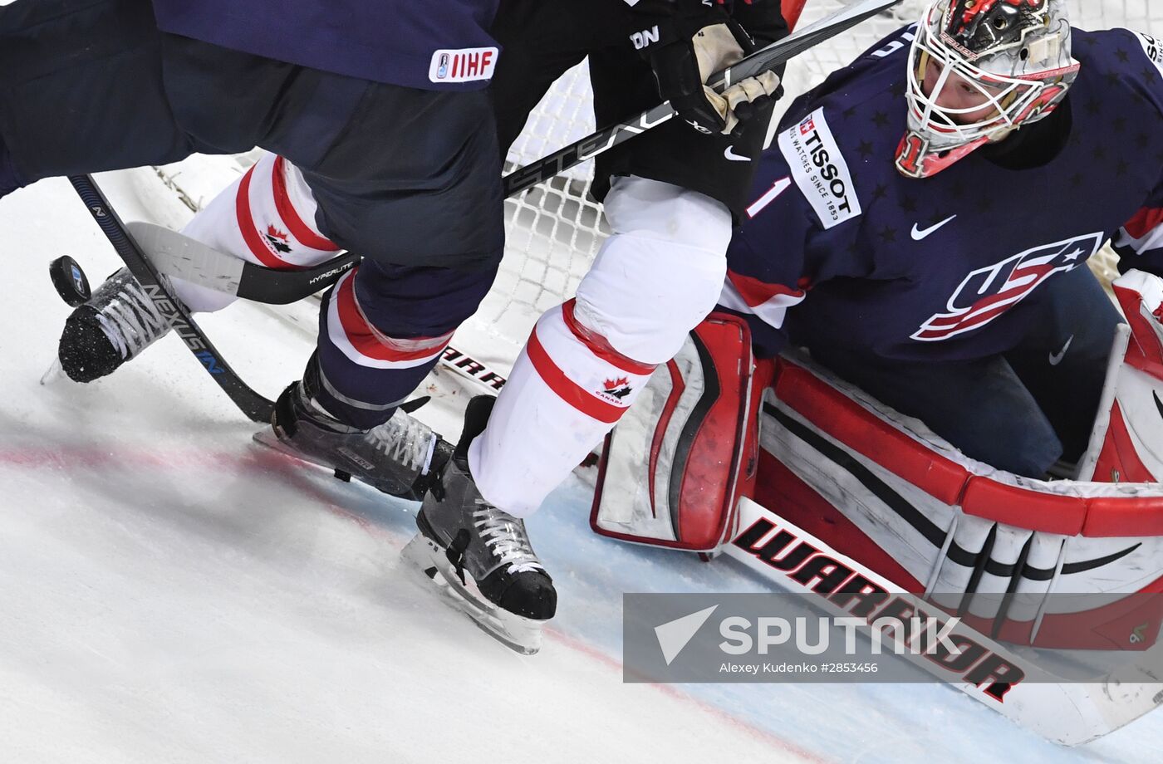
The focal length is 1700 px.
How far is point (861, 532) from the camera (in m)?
3.01
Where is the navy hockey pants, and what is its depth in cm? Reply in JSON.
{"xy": [1009, 385], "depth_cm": 304.2}
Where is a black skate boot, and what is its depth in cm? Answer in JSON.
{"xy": [480, 551], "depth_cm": 232.5}
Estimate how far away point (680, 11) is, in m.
2.09
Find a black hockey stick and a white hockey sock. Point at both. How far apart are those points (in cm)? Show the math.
Black hockey stick: at (169, 301), depth ≈ 249.3 cm
White hockey sock: at (604, 339), depth ≈ 219.1 cm
Difference across the image ≈ 63.8 cm
Depth difference = 249.3 - 219.1 = 30.2 cm
Distance = sqrt(difference across the image^2 + depth difference^2) = sqrt(63.8^2 + 30.2^2) = 70.6 cm
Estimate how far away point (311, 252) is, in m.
2.49
